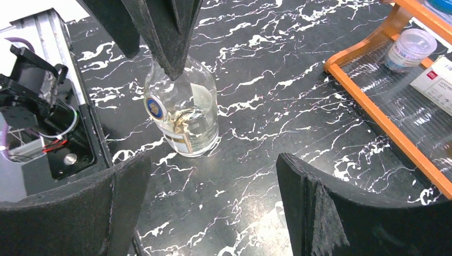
Operator: What's the along-axis gap between the gripper tips and the rack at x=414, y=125?
Robot: The forward offset of the rack from the gripper's fingertips along the gripper's axis is 18.1 cm.
Operator: left/right distance from the fingertips to the silver-capped bottle
Robot: Seen from the wrist camera, the silver-capped bottle is offset from the fingertips by 4.2 cm left.
Operator: Tell me the sideways distance I'd have to cover to line up with the rack.
Robot: Compared with the fingertips, the rack sits off to the side by 34.5 cm right.
